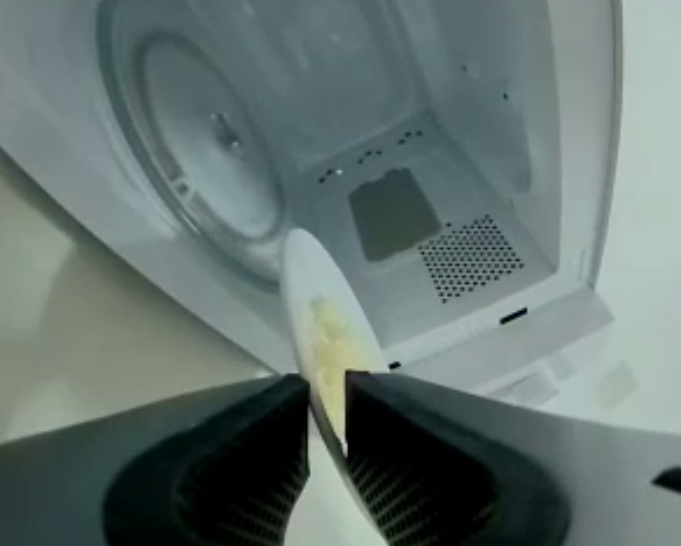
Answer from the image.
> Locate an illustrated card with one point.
not in frame
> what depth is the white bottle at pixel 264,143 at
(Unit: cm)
not in view
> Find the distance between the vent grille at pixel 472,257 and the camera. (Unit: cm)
26.1 cm
